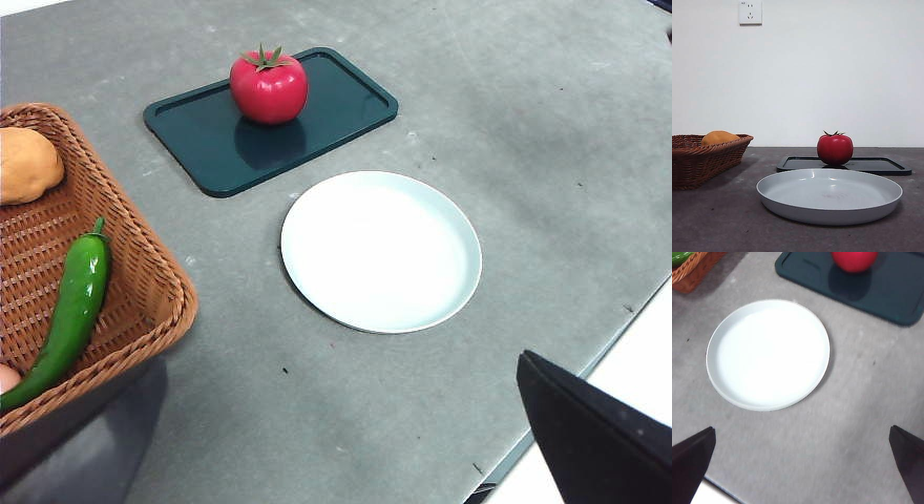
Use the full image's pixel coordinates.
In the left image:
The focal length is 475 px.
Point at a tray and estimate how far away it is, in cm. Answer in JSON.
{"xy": [211, 147], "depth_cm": 51.4}
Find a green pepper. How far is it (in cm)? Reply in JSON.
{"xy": [73, 304], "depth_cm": 35.2}
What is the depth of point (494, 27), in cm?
74.3
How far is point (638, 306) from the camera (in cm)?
45.1
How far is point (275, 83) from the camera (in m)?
0.51
